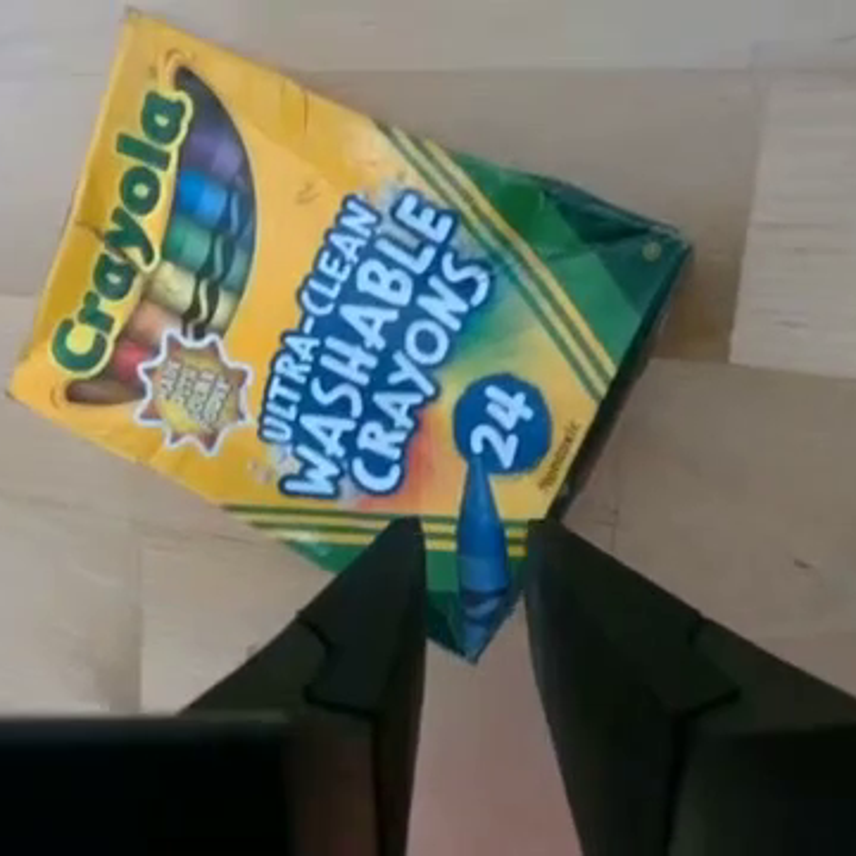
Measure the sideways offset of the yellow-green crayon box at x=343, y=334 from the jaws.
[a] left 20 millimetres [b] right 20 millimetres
[a]
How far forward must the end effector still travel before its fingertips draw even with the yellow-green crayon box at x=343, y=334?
14 millimetres
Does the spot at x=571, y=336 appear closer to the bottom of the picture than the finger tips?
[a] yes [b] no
[b]
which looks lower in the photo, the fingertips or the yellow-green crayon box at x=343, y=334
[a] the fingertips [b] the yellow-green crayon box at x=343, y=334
[a]
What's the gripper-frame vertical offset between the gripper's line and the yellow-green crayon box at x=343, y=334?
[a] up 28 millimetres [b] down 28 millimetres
[a]
